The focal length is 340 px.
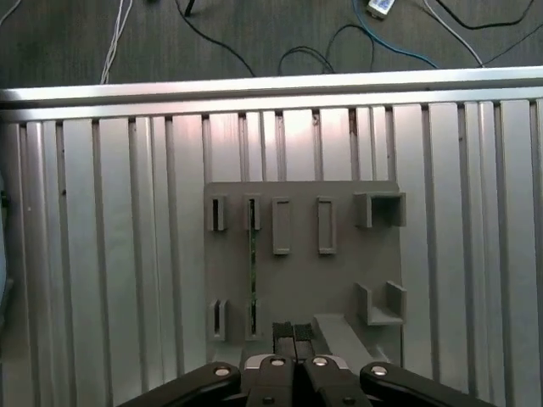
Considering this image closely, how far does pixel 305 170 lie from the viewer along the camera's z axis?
360mm

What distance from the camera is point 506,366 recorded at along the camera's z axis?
0.36 m

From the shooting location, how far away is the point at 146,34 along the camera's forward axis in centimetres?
119.5

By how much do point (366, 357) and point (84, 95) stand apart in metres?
0.37

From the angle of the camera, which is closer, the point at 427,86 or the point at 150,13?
the point at 427,86

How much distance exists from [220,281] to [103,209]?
147mm

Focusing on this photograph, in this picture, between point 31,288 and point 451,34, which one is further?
point 451,34

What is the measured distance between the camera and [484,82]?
36.1cm

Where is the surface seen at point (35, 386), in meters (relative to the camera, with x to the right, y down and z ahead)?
(-0.253, 0.192, 0.359)

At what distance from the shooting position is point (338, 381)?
0.326ft

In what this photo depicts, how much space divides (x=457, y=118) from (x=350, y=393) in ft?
1.19

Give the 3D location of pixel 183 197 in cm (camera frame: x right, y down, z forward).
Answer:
(-9.2, -1.1, 36.0)

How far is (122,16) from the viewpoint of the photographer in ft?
3.92

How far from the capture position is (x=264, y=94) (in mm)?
366

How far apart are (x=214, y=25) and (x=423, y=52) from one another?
2.491ft

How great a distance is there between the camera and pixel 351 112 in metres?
0.36

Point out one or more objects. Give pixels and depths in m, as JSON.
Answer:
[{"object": "grey holder tray", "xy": [338, 255], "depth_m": 0.354}]
